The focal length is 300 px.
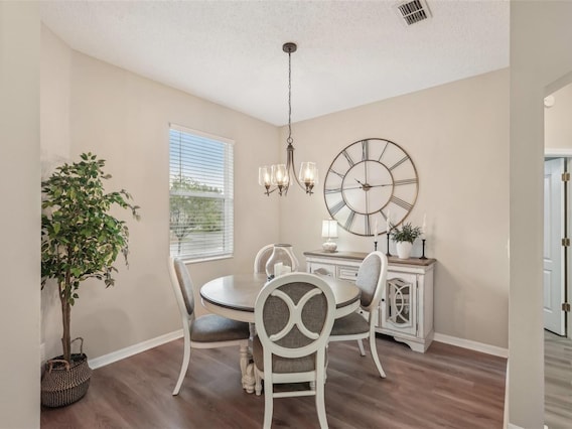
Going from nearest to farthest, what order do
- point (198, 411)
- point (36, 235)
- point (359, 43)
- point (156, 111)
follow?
point (36, 235) < point (198, 411) < point (359, 43) < point (156, 111)

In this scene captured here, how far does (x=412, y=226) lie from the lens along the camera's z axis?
346 cm

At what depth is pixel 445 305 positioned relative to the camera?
3.23 metres

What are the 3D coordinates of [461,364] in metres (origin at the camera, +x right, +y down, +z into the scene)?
(1.60, 1.36, 2.75)

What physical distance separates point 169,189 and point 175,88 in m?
1.13

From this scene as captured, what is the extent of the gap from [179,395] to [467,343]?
2791 millimetres

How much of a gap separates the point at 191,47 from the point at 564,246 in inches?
167

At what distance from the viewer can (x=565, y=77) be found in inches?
62.0

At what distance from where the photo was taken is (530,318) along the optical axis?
1.76 m

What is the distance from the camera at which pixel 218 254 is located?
3828mm

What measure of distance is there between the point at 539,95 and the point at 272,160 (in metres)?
3.35

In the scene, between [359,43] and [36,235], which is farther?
[359,43]

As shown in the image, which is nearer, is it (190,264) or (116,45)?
(116,45)

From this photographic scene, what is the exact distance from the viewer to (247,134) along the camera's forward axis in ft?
13.8

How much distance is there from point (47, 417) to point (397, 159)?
388 centimetres

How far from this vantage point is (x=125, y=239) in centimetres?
254

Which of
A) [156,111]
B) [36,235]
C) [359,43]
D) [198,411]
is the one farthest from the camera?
[156,111]

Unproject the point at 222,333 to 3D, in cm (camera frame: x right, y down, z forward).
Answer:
(-48, 89, 223)

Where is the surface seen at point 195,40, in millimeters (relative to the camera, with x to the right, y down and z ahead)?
(-733, -1410, 2417)

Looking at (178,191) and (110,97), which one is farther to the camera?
(178,191)

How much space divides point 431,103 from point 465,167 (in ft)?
2.68

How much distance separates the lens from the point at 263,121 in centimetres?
447

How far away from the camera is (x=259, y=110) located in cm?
403
